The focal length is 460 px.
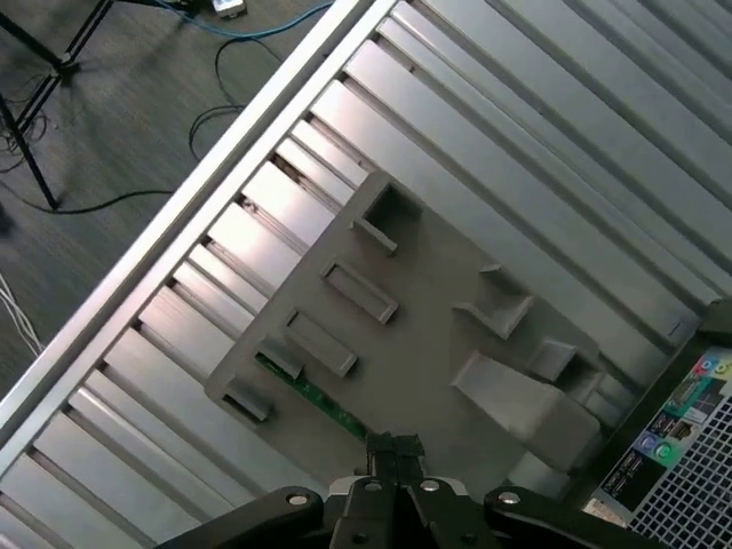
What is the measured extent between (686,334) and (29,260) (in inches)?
53.18

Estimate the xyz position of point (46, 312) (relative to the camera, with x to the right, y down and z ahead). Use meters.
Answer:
(-0.803, 0.080, 1.133)

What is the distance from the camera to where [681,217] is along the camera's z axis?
34.4 centimetres

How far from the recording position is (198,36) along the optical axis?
3.737 feet

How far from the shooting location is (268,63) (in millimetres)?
1152

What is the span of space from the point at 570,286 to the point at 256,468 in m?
0.270

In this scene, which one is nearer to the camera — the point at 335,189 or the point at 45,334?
the point at 335,189

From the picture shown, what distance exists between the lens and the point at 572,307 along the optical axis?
34.1 cm

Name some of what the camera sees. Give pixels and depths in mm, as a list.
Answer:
- grey fixture plate (434, 343): 330 mm

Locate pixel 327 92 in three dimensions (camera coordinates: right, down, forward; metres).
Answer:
(-0.027, -0.141, 0.336)

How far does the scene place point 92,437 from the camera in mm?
330

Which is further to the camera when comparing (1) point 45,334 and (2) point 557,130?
(1) point 45,334

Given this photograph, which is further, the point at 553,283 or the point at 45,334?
the point at 45,334

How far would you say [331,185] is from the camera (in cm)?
33.7

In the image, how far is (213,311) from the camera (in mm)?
335

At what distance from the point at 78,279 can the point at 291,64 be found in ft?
3.453

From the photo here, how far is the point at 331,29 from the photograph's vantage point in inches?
13.20

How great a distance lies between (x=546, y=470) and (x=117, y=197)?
115.6 centimetres
